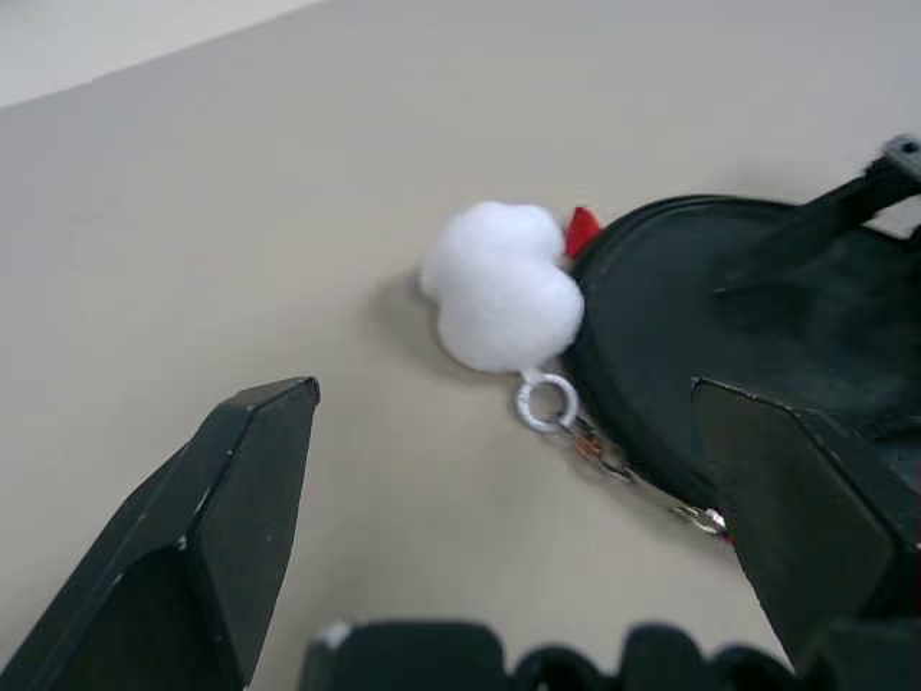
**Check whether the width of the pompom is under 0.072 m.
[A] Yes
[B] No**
A

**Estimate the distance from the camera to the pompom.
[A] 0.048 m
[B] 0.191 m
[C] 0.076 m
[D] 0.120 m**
B

